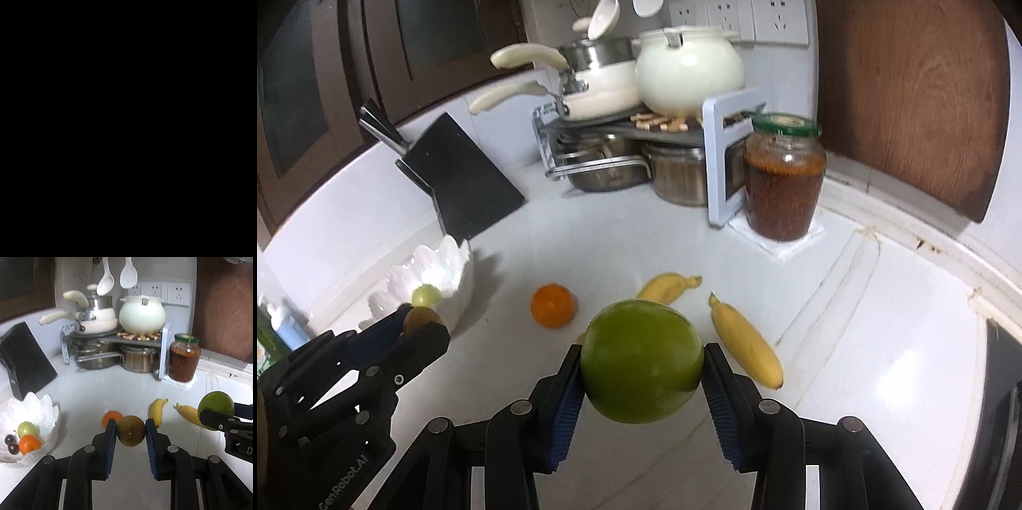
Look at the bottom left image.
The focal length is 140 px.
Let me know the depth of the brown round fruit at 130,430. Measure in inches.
4.3 inches
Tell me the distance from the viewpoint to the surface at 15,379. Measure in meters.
0.326 meters
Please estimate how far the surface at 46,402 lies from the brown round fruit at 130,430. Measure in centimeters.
25.6 centimeters
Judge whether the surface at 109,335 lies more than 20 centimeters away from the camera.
yes
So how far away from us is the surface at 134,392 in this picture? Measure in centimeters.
40.2 centimeters
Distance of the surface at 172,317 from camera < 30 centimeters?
no
